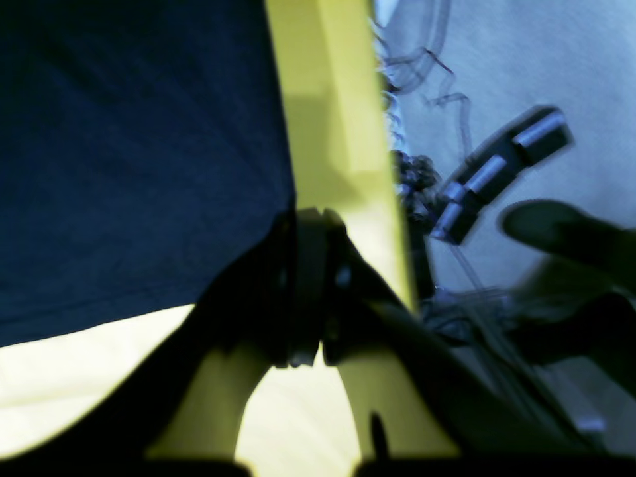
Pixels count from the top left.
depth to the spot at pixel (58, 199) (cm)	18.6
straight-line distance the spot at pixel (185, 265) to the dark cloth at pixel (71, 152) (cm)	8.1
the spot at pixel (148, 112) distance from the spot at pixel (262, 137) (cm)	5.7
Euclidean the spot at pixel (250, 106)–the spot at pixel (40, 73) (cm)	10.2
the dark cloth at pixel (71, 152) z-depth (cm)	17.9
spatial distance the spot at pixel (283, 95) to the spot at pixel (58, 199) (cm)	13.2
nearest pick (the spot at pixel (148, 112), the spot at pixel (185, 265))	spot at pixel (148, 112)
